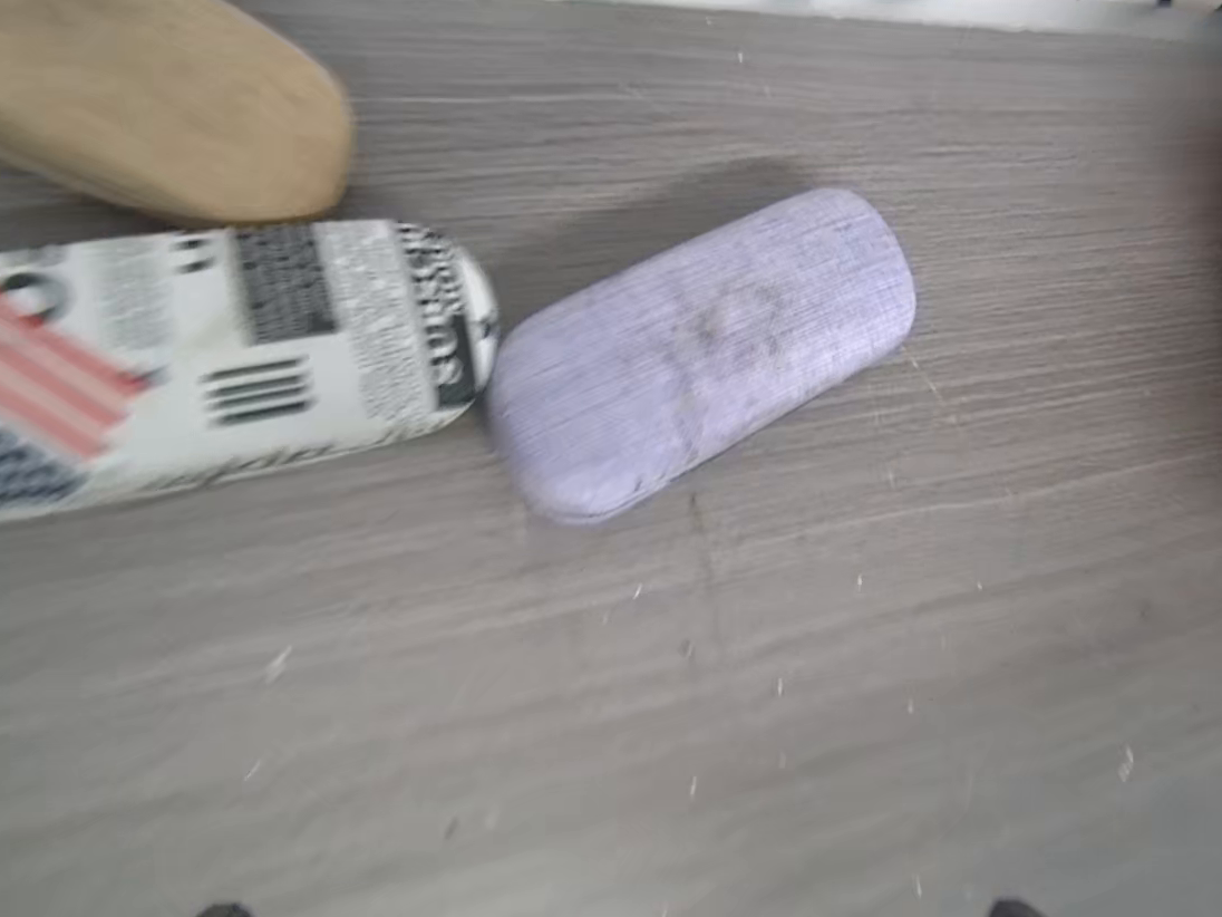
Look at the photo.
**Question:** Tell me the width of the lilac case in the real world. Answer in cm. Just the number.
**Answer:** 5.7

